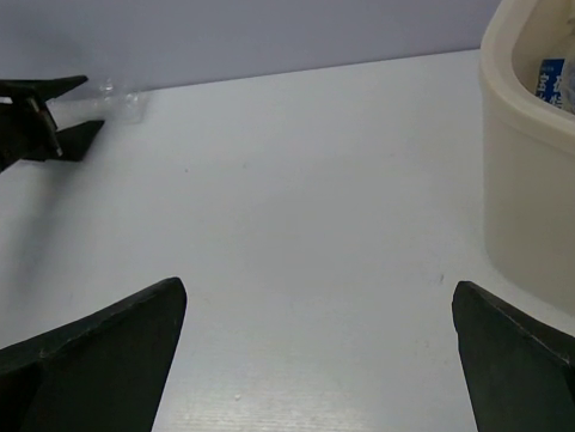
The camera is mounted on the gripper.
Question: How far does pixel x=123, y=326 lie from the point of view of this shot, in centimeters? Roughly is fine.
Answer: Approx. 11 centimeters.

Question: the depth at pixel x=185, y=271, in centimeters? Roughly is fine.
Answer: Approx. 55 centimeters.

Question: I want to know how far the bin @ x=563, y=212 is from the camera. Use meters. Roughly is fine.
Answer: Approx. 0.26 meters.

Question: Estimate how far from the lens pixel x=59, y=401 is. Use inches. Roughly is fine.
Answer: Approx. 3 inches.

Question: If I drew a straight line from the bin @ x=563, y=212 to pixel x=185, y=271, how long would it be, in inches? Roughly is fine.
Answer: Approx. 16 inches.

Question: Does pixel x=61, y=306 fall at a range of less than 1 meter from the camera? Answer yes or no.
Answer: Yes.

